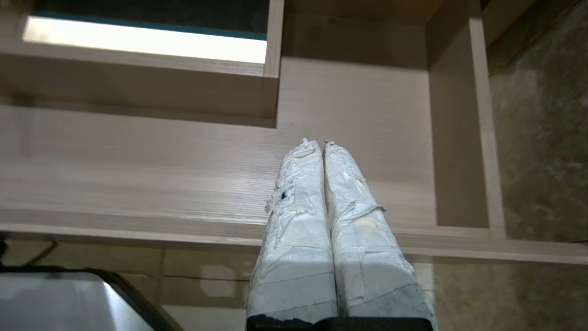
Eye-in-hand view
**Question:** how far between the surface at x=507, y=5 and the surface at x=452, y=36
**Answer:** Best guess: 82 mm.

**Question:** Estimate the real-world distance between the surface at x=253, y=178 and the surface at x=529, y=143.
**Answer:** My estimate is 386 mm.

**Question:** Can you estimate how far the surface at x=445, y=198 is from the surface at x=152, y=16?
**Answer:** 528 mm

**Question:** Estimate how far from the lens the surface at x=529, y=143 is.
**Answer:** Its depth is about 479 mm.

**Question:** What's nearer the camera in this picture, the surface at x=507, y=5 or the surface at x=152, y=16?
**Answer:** Going with the surface at x=507, y=5.

